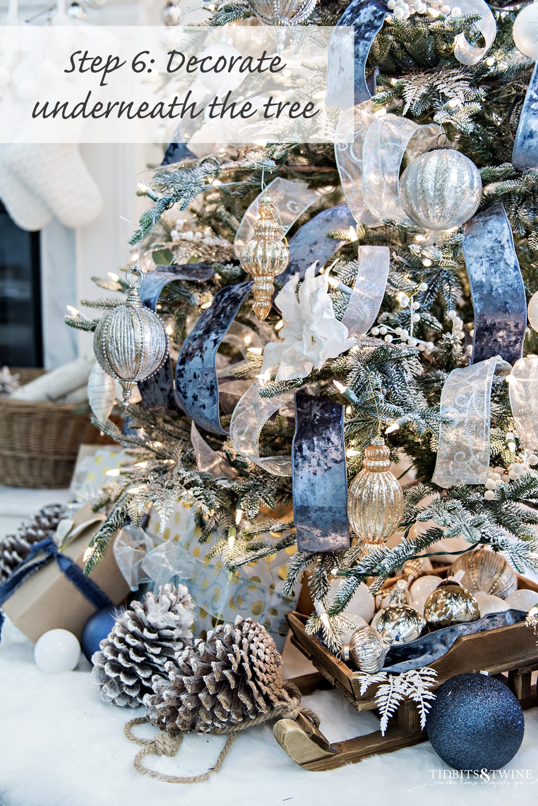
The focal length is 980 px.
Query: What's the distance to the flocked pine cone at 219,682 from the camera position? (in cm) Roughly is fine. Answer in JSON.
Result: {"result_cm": 95}
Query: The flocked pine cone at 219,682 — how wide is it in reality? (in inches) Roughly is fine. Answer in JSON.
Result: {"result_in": 4}
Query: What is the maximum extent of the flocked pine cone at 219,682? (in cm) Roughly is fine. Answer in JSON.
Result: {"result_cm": 14}
